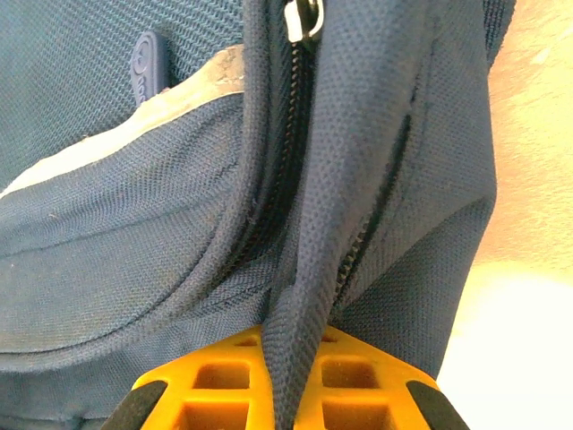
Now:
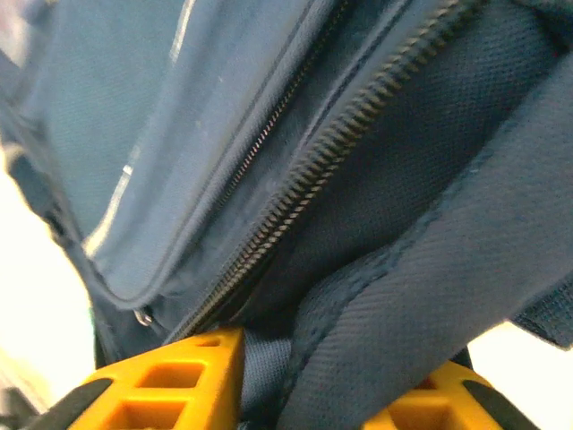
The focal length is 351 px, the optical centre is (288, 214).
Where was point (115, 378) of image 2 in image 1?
on the gripper
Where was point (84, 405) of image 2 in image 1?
on the gripper
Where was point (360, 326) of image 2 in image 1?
moved
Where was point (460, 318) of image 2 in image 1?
moved
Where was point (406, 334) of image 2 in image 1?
moved
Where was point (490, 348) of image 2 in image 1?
out of view
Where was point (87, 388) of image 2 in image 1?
on the gripper
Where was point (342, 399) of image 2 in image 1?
on the gripper
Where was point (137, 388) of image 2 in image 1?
on the gripper
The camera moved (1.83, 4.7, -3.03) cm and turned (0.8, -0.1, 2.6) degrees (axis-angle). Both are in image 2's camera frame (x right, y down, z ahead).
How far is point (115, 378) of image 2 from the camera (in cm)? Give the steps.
Match in image 1: it moves with the camera, so can't triangulate
Depth ≈ 6.4 cm
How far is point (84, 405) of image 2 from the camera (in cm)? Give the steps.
Match in image 1: it moves with the camera, so can't triangulate
Depth ≈ 5.7 cm
